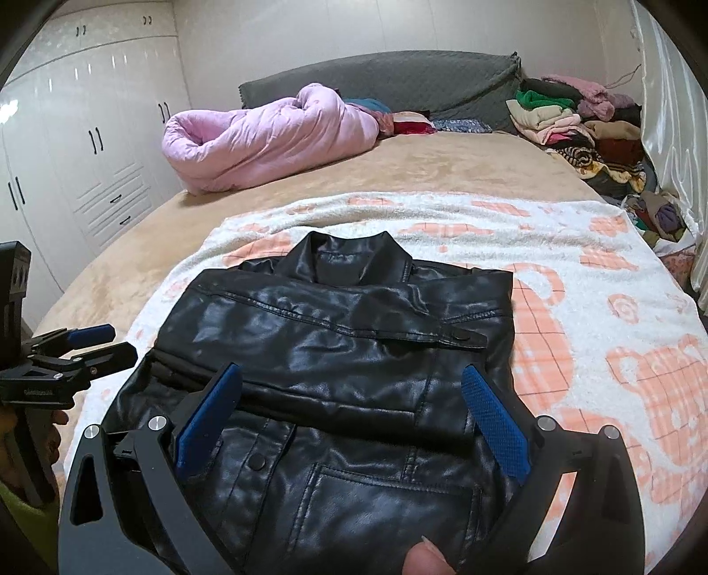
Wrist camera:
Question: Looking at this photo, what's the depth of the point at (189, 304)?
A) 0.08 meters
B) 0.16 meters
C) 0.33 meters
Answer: C

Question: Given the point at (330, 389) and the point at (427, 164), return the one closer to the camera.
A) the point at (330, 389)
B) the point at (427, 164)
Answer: A

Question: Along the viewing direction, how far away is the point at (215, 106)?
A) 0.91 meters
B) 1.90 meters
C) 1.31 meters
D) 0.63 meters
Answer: B

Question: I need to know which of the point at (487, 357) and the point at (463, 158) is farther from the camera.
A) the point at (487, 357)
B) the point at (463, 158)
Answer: B

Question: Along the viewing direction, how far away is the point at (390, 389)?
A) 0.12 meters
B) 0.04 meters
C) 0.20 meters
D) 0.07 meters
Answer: C

